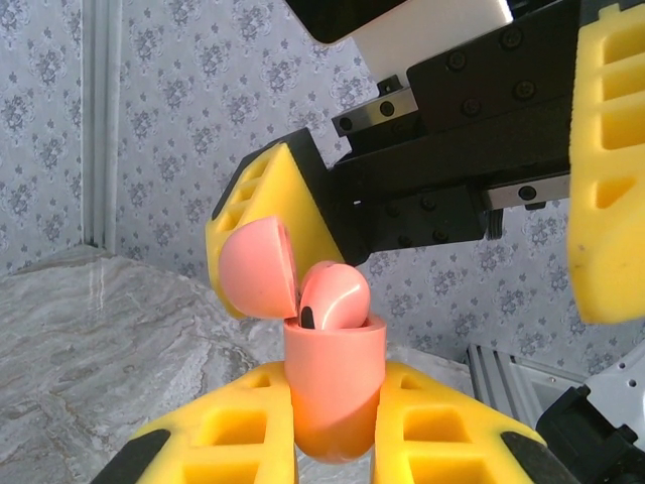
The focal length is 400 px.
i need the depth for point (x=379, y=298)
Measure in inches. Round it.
28
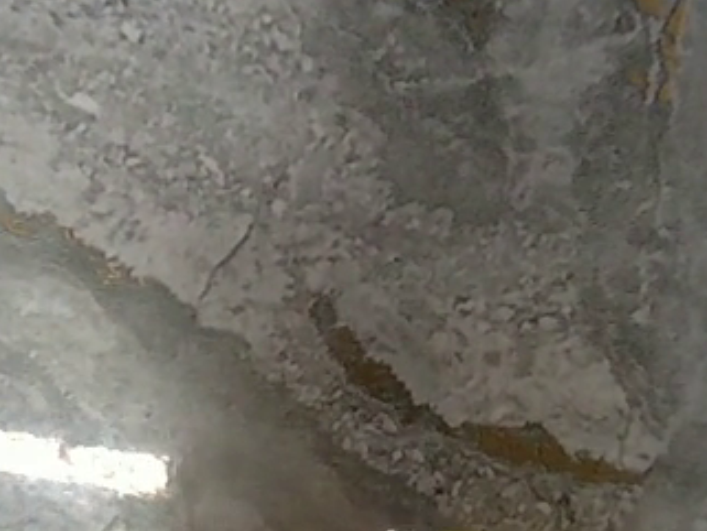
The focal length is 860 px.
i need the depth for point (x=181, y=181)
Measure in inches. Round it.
4
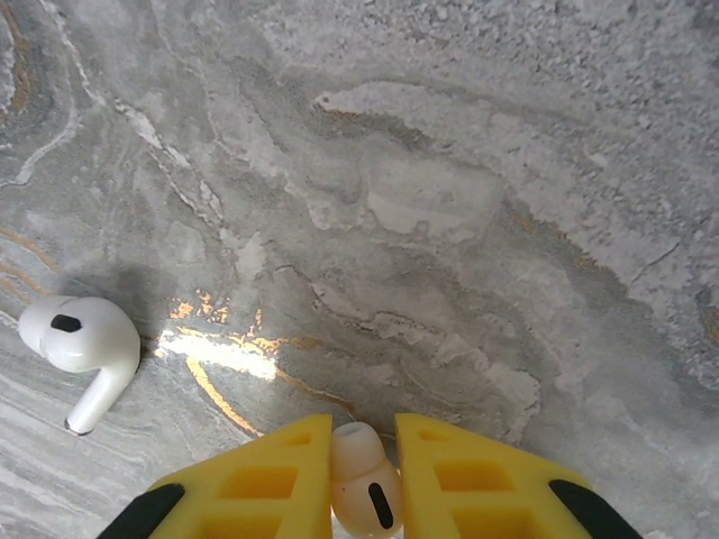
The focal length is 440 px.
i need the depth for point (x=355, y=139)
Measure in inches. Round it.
3
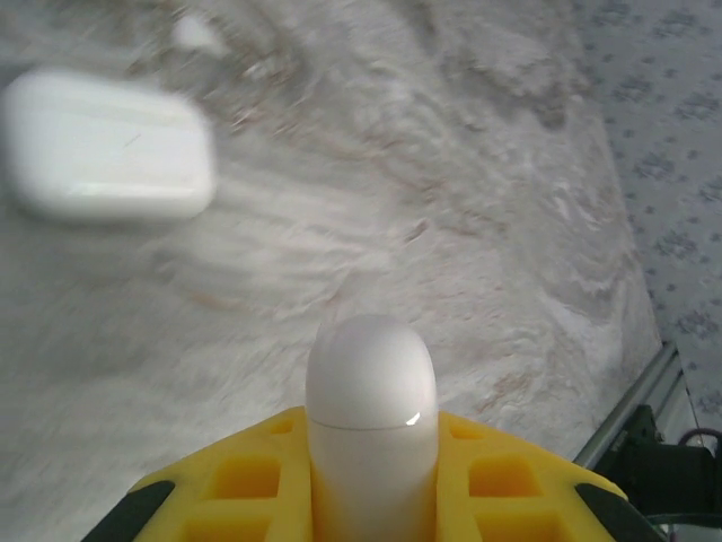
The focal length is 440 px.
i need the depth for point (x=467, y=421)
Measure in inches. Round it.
3
